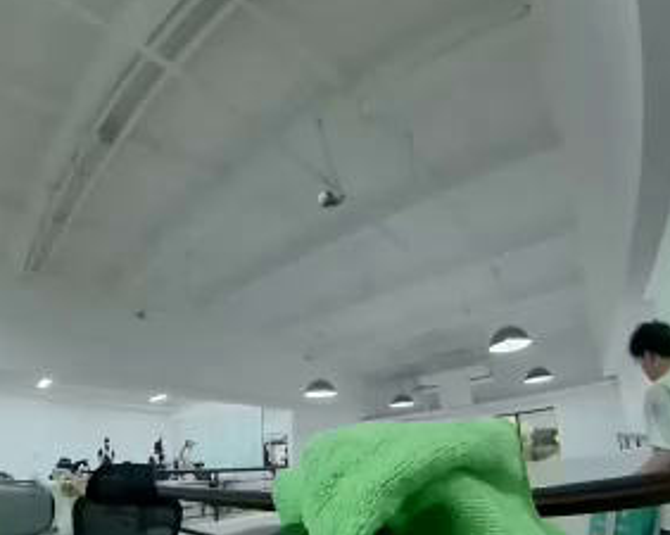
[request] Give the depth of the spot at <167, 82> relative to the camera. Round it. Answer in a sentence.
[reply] Relative to the camera, the spot at <167, 82> sits at a depth of 234 centimeters.
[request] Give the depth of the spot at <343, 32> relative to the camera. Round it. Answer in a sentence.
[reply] Relative to the camera, the spot at <343, 32> sits at a depth of 222 centimeters.
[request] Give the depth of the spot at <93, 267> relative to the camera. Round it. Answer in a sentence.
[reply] Relative to the camera, the spot at <93, 267> sits at a depth of 413 centimeters.
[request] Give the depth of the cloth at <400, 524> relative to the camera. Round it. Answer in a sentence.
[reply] Relative to the camera, the cloth at <400, 524> sits at a depth of 8 centimeters.
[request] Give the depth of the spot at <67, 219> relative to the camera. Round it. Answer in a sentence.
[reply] Relative to the camera, the spot at <67, 219> sits at a depth of 311 centimeters.
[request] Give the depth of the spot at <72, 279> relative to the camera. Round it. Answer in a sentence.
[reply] Relative to the camera, the spot at <72, 279> sits at a depth of 426 centimeters.
